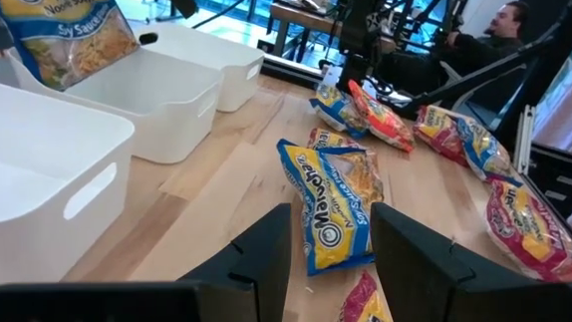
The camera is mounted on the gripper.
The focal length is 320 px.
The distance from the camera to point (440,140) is 60 centimeters.
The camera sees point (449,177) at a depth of 52 centimeters.
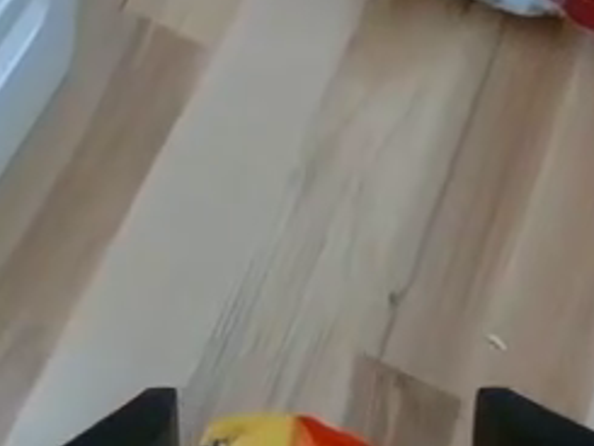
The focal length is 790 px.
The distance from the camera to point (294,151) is 29 centimeters.
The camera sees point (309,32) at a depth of 31 centimeters.
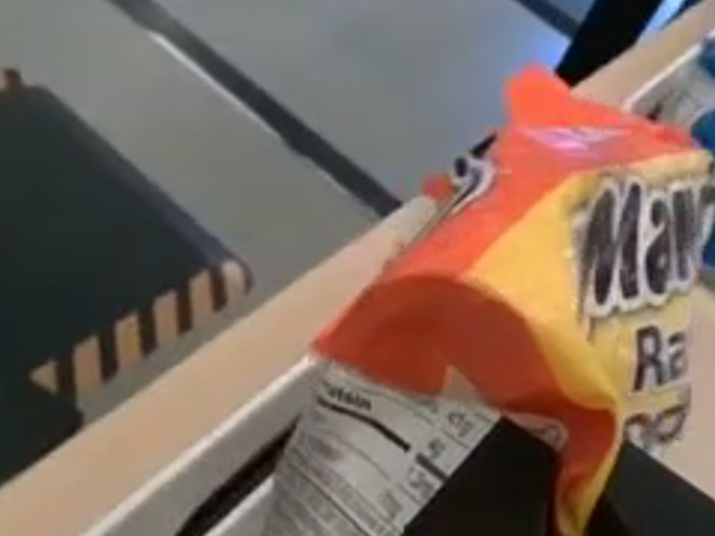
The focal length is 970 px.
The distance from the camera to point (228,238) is 144 centimeters.
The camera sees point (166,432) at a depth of 21 centimeters.
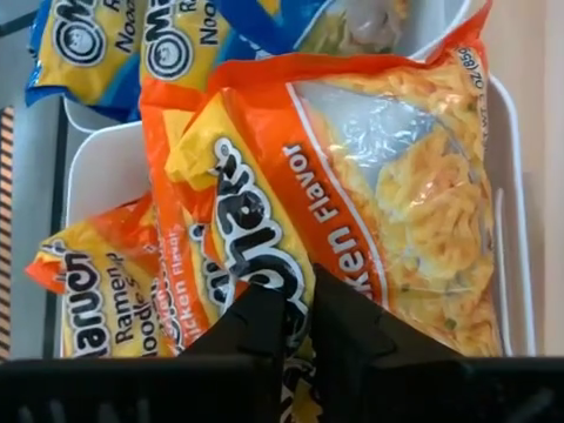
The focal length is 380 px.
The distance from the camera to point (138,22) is 19 centimeters.
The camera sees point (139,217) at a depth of 18 centimeters.
